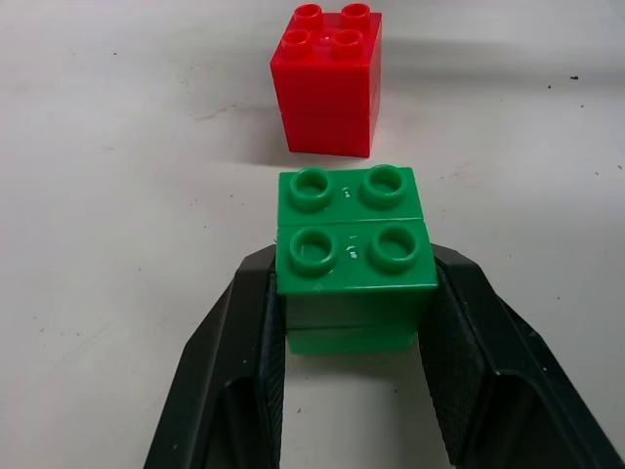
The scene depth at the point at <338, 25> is 5 inches.
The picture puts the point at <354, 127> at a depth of 5 inches.
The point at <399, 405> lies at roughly 3 inches from the camera.
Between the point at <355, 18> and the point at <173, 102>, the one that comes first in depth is the point at <355, 18>.
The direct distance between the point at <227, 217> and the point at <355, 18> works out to 3 inches.
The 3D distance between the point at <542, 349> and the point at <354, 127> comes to 4 inches.
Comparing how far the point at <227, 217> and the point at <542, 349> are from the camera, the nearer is the point at <542, 349>.
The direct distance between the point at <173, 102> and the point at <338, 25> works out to 3 inches.
